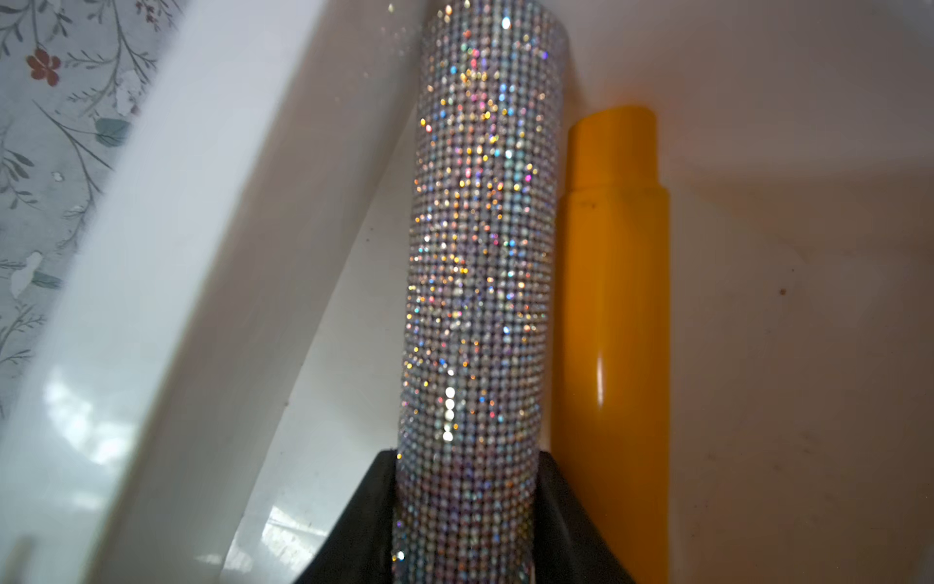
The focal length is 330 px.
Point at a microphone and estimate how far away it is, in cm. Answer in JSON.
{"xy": [480, 254], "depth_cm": 6.7}
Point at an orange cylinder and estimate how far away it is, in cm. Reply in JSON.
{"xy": [611, 302], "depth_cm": 8.3}
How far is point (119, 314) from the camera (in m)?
0.038
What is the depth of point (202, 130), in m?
0.038
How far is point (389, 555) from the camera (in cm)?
6.6
